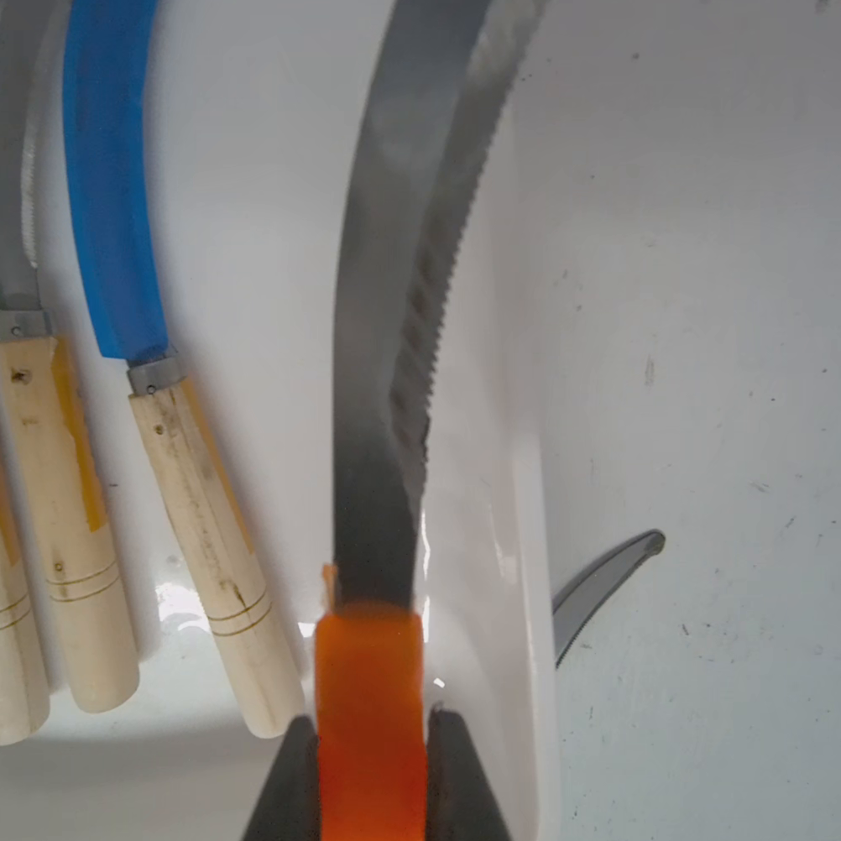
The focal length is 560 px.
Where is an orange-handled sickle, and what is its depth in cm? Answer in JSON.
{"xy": [368, 635], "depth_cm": 7.9}
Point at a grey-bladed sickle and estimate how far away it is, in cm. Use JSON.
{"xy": [586, 593], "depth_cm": 23.0}
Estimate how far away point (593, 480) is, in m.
0.222
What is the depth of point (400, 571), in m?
0.078
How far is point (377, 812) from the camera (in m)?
0.077
